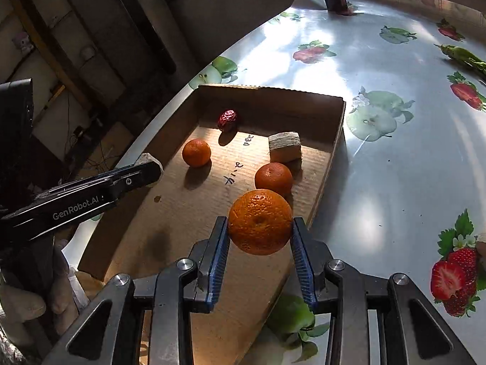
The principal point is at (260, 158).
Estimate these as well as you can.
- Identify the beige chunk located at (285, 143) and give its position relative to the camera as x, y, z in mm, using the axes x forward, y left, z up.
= [197, -25, 20]
